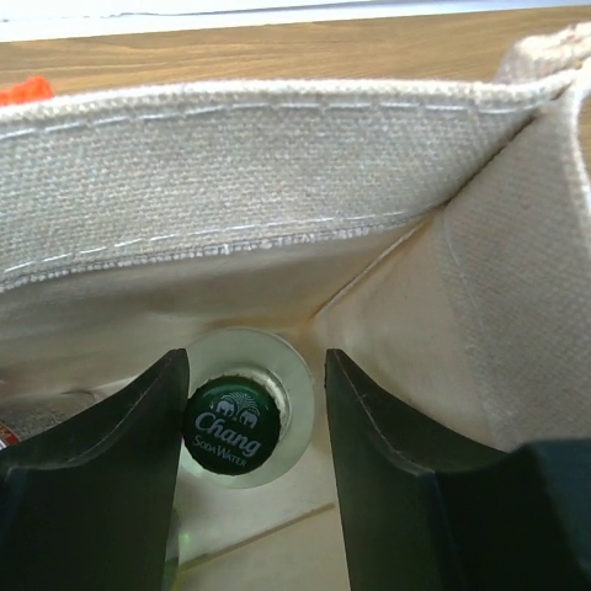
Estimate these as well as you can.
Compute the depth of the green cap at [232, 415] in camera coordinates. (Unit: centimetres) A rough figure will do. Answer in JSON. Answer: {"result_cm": 13}
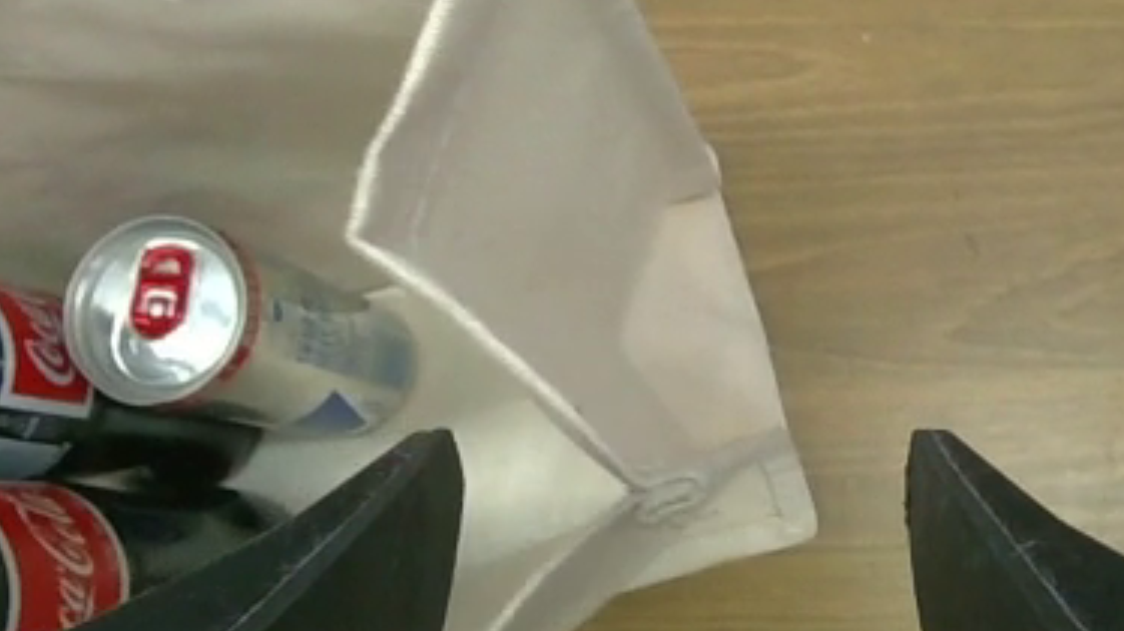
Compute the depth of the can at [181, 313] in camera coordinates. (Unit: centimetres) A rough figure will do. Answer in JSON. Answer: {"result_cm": 31}
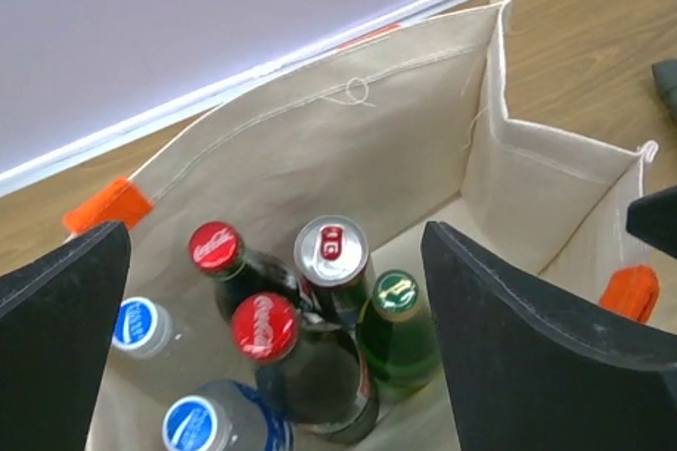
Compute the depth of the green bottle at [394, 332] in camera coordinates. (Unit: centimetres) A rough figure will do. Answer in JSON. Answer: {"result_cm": 36}
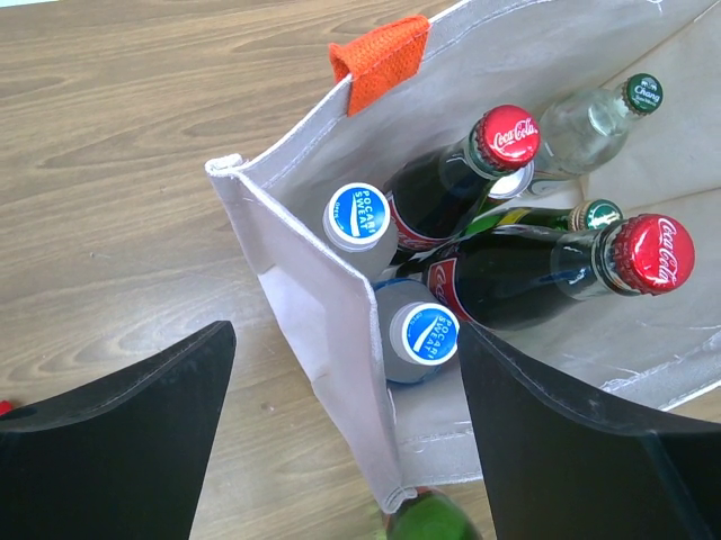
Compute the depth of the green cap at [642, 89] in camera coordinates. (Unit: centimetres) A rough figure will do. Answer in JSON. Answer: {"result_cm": 29}
